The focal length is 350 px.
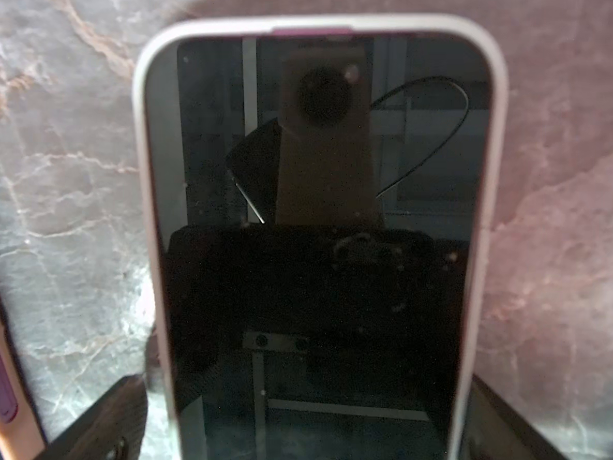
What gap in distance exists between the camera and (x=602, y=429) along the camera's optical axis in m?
0.105

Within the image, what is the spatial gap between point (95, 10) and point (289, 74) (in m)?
0.047

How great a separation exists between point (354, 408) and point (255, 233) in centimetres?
5.1

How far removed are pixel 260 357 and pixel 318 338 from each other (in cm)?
1.6

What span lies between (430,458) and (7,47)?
0.469ft

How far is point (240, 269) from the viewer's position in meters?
0.085

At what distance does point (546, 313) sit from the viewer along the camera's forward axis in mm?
95

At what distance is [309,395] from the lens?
94mm

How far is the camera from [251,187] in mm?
80

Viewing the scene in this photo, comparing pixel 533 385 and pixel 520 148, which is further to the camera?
pixel 533 385

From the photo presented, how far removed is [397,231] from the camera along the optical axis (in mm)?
81

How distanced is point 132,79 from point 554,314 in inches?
4.68

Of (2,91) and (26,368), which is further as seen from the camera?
(26,368)

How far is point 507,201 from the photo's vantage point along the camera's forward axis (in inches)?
3.34

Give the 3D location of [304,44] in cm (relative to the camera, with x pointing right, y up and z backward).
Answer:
(-0.1, 3.7, -7.1)

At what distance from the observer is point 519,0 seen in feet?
0.235

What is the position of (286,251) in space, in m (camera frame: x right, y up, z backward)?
(-0.005, -0.004, -0.083)

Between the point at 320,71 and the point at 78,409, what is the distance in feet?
0.382

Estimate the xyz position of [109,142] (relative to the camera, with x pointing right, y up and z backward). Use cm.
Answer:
(-4.9, 2.1, -8.3)

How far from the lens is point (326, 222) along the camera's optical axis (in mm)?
81
